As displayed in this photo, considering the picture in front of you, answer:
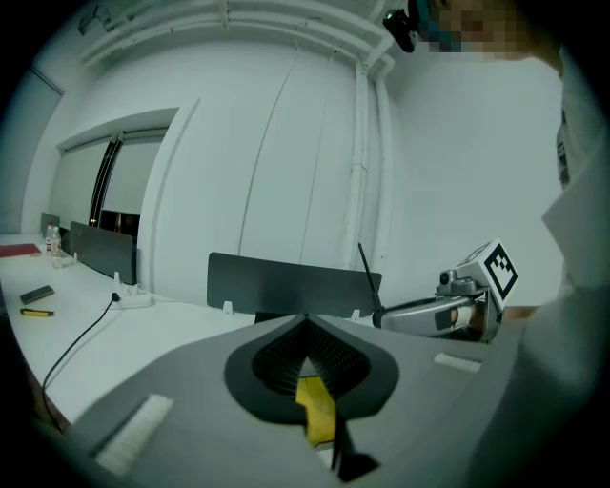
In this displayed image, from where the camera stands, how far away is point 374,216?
81.8cm

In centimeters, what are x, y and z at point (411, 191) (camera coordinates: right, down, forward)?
(68.3, -33.6, 77.5)

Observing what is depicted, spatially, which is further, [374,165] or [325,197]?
[374,165]

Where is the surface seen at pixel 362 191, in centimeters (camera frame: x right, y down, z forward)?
(30.5, -27.8, 71.1)

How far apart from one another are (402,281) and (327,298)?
50.0 cm

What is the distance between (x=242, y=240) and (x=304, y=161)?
518mm

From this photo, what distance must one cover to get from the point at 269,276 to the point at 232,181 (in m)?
0.49

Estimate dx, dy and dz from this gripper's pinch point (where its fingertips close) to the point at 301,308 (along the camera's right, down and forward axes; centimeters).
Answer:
(-2.4, 23.7, 49.6)

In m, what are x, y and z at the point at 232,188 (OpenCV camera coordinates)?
(-0.351, -0.264, 0.623)

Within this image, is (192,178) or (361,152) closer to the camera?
(192,178)

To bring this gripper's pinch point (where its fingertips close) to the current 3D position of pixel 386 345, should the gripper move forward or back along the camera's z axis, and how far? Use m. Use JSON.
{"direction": "back", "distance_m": 0.058}

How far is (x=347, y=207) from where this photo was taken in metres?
0.74

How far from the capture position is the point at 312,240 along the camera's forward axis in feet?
2.41

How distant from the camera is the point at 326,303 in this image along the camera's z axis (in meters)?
0.63

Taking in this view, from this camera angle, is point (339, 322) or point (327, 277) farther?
point (327, 277)

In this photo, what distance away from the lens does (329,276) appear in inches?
24.58

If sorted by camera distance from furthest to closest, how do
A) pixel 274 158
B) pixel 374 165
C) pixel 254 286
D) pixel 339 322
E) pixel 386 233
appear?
pixel 374 165 > pixel 386 233 > pixel 274 158 > pixel 254 286 > pixel 339 322

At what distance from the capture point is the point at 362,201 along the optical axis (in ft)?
2.33

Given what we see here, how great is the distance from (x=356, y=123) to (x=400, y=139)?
428 mm

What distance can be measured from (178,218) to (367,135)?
115.1cm

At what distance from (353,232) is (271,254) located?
0.41 meters

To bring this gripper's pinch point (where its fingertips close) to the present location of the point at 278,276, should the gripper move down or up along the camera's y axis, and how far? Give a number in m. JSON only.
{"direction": "down", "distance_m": 0.084}

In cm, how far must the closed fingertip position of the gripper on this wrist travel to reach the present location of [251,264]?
48.6

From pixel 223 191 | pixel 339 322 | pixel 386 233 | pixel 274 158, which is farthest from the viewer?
pixel 386 233

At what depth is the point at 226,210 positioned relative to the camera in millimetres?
622

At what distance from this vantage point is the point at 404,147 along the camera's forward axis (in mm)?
832

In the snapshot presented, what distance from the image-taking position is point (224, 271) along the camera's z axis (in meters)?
0.52
